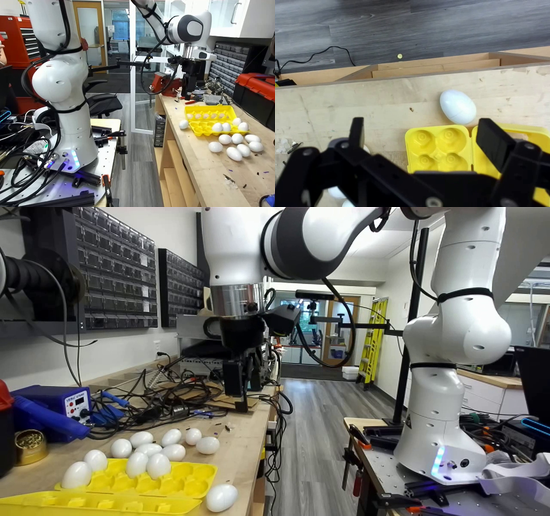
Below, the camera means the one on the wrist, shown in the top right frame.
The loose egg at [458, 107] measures 2.4 in across.
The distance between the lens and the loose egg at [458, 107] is 12.5 in.
